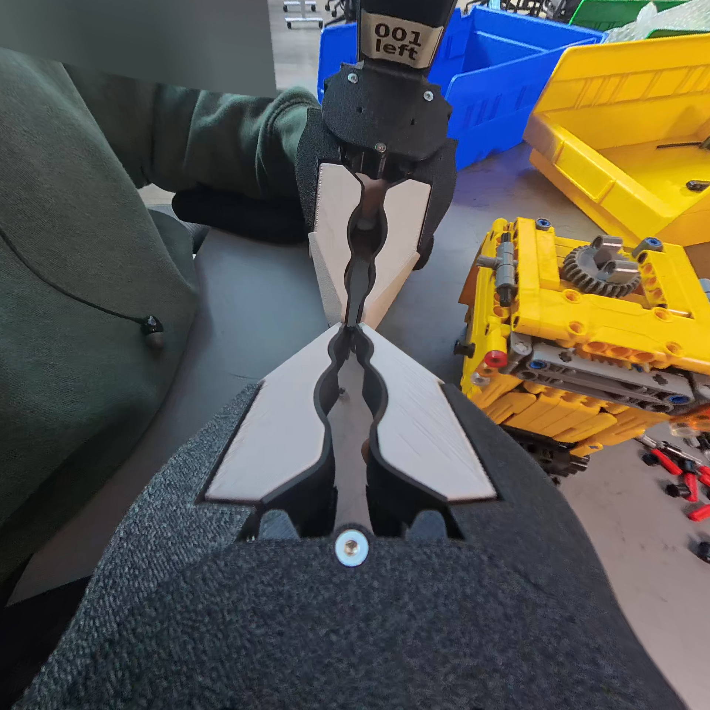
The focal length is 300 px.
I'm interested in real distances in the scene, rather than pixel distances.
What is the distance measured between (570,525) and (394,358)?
0.065 meters

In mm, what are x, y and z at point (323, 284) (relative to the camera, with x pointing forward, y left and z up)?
(163, 17, 38)

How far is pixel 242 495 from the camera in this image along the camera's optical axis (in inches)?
2.51

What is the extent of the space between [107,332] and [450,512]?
7.66 inches

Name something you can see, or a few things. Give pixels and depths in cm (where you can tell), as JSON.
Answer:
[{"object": "model", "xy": [576, 326], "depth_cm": 11.1}, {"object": "rod", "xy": [348, 347]}]

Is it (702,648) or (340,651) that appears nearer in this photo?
(340,651)

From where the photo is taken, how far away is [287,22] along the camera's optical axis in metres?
3.511

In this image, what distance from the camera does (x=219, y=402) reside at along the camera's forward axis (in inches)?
7.98

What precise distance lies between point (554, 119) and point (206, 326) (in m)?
0.449

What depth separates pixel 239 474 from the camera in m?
0.068

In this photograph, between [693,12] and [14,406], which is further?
[693,12]

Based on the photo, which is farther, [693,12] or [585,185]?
[693,12]

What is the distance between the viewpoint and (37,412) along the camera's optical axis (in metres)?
0.129

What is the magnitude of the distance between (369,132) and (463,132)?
0.763 feet

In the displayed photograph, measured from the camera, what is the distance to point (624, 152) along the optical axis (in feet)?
1.284

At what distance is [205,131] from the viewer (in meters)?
0.260

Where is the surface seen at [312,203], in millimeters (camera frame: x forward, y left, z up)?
(162, 23, 82)

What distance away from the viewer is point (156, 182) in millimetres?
314
